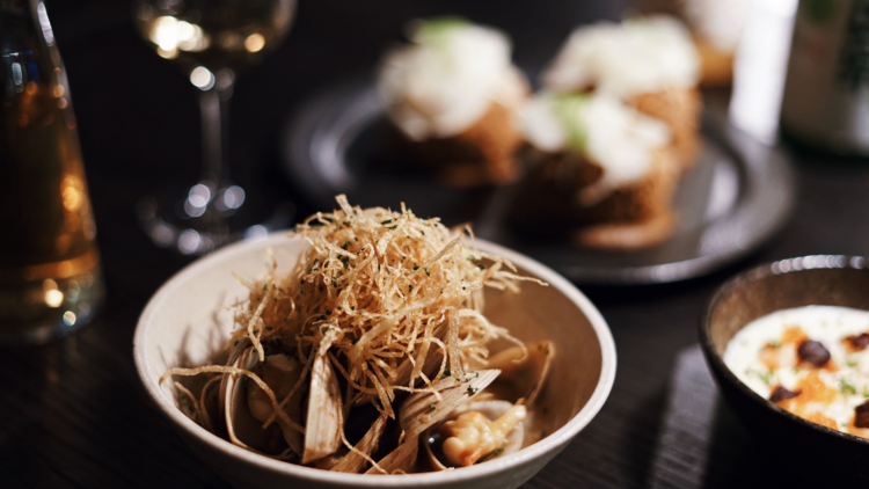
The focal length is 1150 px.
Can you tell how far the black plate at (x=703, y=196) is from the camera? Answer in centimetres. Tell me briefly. 61.8 centimetres from the camera.
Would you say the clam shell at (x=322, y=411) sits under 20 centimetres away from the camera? no
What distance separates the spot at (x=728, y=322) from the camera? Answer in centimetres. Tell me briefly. It's roughly 40.4 centimetres from the lens.
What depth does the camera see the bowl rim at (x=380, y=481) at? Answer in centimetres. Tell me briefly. The camera is 30.9 centimetres from the bowl rim at (x=380, y=481).
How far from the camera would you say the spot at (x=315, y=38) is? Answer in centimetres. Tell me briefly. 80.4 centimetres from the camera.
